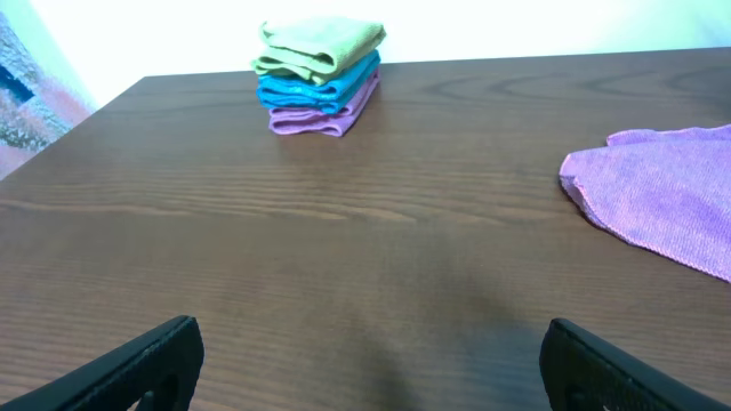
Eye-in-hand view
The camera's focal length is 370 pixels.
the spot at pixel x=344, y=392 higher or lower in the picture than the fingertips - Lower
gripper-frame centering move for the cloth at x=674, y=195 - Right by 9.5 inches, down by 1.9 inches
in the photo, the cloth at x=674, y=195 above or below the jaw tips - Above
